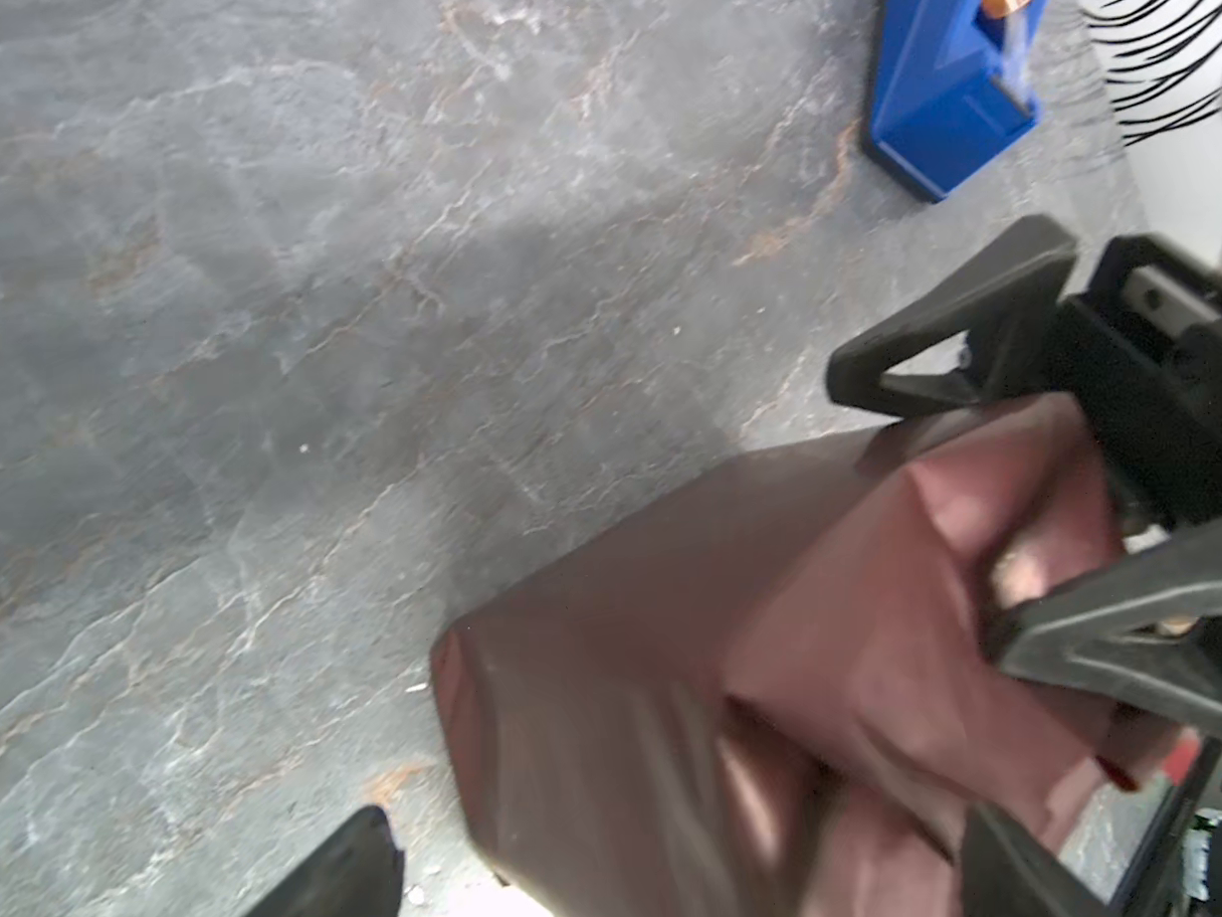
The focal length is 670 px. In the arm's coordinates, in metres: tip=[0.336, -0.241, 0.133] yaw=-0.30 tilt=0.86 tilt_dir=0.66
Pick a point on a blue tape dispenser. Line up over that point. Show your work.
Blue tape dispenser: at (957, 45)
Spot straight below the gripper: (472, 719)
Gap right in the image ≈ 0.205 m
Gap up in the image ≈ 0.269 m
Image right, in the arm's axes = (cos(yaw), sin(yaw)) = (cos(-0.30), sin(-0.30)) = (0.955, -0.296)
Image up, in the arm's axes = (-sin(yaw), cos(yaw)) = (0.296, 0.955)
Move = gap right · image right + gap up · image up = 0.205 · (0.955, -0.296) + 0.269 · (0.296, 0.955) = (0.275, 0.196) m
Target = tip + move = (0.336, -0.241) + (0.275, 0.196) = (0.611, -0.045) m
Length of the move = √(0.275² + 0.196²) = 0.338 m
Lined up before the move (within 0.02 m)? 0.338 ≥ 0.02, so no
